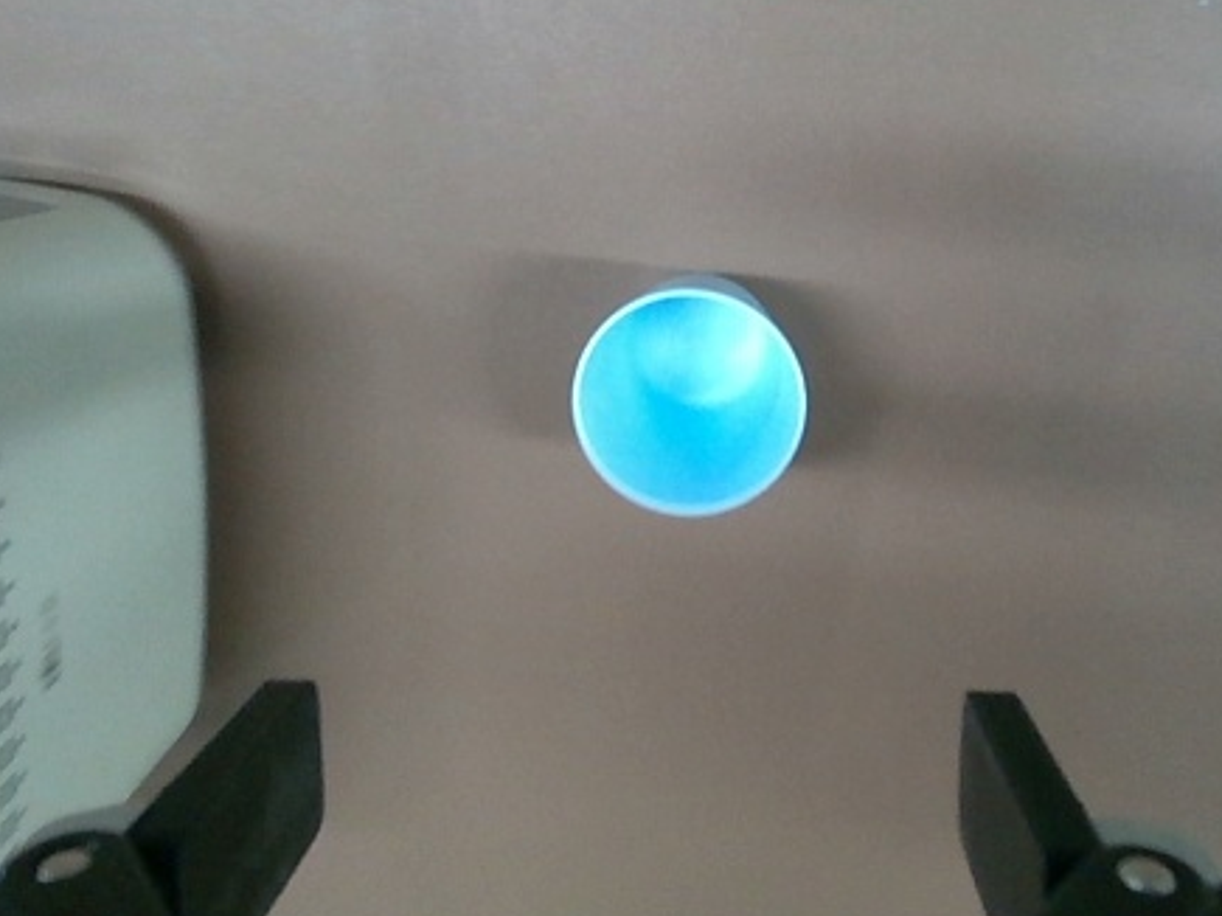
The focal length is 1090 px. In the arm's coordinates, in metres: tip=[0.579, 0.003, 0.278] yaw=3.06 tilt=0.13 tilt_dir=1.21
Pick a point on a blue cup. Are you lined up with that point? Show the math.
Blue cup: pixel (686, 389)
Where the gripper would land: (708, 351)
Gap right in the image ≈ -0.009 m
Gap up in the image ≈ -0.016 m
Image right, in the arm's axes = (cos(yaw), sin(yaw)) = (cos(3.06), sin(3.06)) = (-0.997, 0.082)
Image up, in the arm's axes = (-sin(yaw), cos(yaw)) = (-0.082, -0.997)
Move = gap right × image right + gap up × image up = -0.009 × (-0.997, 0.082) + (-0.016) × (-0.082, -0.997) = (0.010, 0.015) m
Goal = tip + move = (0.579, 0.003) + (0.010, 0.015) = (0.589, 0.018) m
Length of the move = √(0.010² + 0.015²) = 0.018 m
Lined up (within 0.02 m)? 0.018 < 0.02, so yes
